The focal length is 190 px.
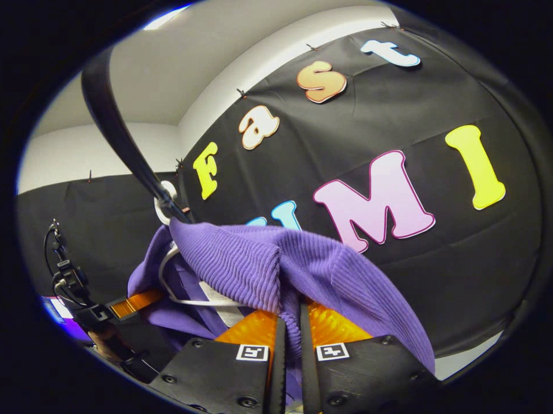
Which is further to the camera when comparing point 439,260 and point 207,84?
point 207,84

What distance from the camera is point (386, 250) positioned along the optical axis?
0.473 m

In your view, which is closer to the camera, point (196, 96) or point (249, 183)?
point (249, 183)

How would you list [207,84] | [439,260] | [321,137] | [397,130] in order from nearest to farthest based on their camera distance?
[439,260]
[397,130]
[321,137]
[207,84]

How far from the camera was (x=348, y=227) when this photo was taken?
0.543m

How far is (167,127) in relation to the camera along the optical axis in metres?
1.839

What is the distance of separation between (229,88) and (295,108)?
3.938 feet

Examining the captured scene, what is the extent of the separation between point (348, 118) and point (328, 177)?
26.2 cm

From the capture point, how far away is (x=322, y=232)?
24.04 inches

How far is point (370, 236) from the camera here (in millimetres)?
499

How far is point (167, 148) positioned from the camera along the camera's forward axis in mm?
1716

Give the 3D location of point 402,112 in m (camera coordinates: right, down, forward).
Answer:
(0.406, -0.362, 0.421)

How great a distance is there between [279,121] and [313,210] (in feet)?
1.513

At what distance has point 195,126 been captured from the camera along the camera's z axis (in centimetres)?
167.0

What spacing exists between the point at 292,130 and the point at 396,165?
0.429 meters

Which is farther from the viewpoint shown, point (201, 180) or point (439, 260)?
point (201, 180)

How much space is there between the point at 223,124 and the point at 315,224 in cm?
82.9

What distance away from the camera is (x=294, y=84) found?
671mm

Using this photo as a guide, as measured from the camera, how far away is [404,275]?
1.439ft

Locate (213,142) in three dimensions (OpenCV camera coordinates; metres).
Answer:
(-0.380, -0.432, 0.991)

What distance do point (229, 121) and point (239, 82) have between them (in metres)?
0.842

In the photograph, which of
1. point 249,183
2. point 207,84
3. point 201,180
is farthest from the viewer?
point 207,84

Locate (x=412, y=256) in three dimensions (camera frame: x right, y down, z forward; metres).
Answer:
(0.404, 0.169, 0.423)
